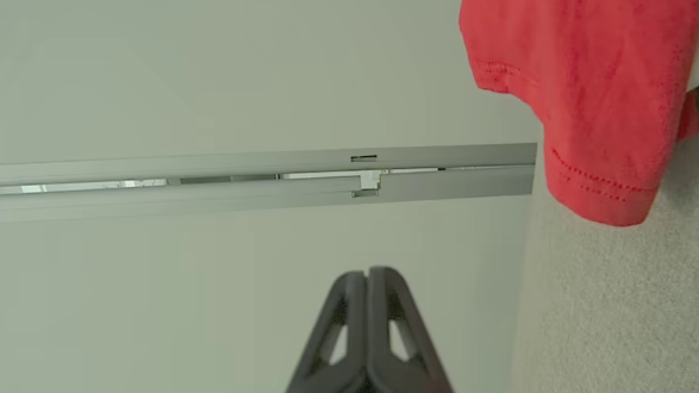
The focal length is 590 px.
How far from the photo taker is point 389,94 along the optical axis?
0.417 metres

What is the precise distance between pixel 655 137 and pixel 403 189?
0.269 meters

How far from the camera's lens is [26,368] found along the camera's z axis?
0.479 metres

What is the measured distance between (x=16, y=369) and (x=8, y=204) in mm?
153

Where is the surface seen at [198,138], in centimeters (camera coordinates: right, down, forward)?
(-10.6, -4.1, 41.7)

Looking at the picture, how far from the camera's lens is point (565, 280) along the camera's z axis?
280 mm

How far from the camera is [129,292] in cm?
45.7

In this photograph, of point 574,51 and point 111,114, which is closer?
point 574,51

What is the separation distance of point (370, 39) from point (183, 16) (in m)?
0.124

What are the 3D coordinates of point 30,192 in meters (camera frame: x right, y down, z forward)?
(-0.231, -0.003, 0.424)

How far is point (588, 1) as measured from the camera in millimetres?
180

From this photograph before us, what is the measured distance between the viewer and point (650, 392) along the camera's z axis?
0.210 metres

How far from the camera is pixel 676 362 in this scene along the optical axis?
0.638ft

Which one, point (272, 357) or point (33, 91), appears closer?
point (33, 91)

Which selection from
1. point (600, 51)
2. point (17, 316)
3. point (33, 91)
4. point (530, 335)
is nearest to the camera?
point (600, 51)

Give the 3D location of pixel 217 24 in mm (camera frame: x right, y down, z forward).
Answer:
(-86, -113, 392)

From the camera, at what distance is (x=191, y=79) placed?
403 millimetres

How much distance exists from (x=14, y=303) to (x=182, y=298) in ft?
0.435

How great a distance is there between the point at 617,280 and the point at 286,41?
0.263m

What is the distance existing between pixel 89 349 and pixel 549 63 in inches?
16.93

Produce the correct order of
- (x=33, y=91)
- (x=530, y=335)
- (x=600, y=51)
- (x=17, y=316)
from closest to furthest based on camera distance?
(x=600, y=51) → (x=530, y=335) → (x=33, y=91) → (x=17, y=316)

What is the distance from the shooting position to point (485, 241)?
469 mm

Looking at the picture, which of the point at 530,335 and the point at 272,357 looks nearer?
the point at 530,335
